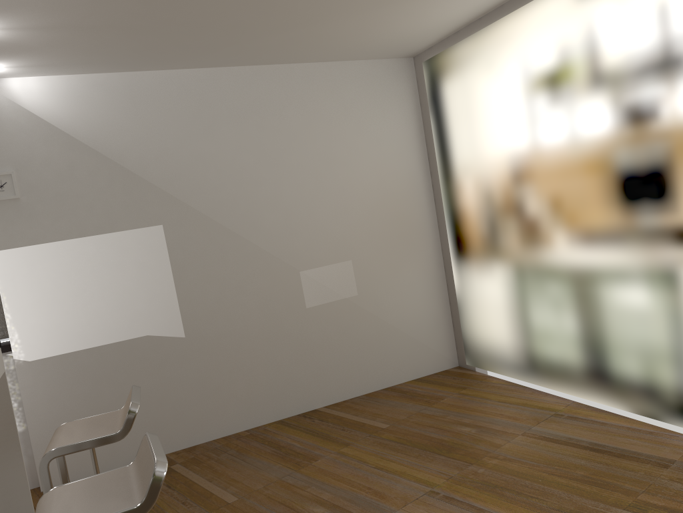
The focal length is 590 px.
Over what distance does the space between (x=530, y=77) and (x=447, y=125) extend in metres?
1.01

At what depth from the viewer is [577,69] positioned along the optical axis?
354cm

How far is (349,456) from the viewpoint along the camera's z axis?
12.3 feet

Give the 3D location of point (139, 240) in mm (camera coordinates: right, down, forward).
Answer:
(-1448, -112, 4231)

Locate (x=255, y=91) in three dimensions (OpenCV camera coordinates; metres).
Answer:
(-0.67, -1.27, 4.56)

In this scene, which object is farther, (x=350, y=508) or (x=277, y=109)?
(x=277, y=109)

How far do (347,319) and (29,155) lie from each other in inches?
103

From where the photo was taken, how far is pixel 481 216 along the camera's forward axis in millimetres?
4615

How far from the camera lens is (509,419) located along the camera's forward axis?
155 inches

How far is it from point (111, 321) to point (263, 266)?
1161mm

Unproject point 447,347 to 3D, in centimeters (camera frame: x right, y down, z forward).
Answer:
(95, 81, 529)

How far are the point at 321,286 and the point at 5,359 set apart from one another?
7.55 ft

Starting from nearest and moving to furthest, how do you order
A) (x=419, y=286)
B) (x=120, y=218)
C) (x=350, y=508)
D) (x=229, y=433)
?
(x=350, y=508)
(x=120, y=218)
(x=229, y=433)
(x=419, y=286)

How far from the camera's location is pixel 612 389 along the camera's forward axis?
3724 millimetres

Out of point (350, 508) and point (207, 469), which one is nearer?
point (350, 508)

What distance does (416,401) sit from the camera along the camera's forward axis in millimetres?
4591

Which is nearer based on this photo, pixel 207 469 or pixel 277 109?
pixel 207 469

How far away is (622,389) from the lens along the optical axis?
365 cm

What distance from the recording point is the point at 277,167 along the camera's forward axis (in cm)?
464

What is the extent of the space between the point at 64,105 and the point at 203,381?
2.17 m

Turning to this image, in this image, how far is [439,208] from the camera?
5.17 meters

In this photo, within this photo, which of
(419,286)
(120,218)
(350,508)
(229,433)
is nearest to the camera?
(350,508)

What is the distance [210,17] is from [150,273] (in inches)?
72.2
